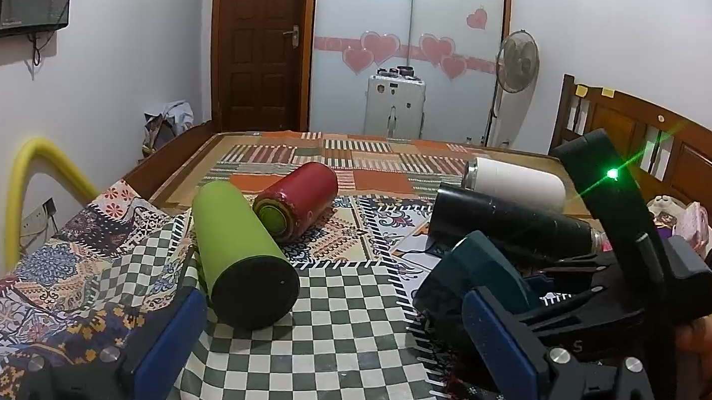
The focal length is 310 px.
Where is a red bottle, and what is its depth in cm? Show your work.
Location: (300, 199)
Edge pixels: (283, 177), (316, 222)
Size in the image = sqrt((316 - 283)^2 + (222 - 177)^2) = 56 px
Actual size ≈ 5.9 cm
Distance from the camera = focal length * actual size / size in the image = 310 * 5.9 / 56 = 32.7 cm
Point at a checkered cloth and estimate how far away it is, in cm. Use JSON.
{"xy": [325, 360], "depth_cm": 18.8}
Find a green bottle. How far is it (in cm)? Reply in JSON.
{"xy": [240, 249], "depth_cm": 19.6}
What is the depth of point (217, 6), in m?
2.231
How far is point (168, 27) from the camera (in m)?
1.707
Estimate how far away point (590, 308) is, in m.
0.103
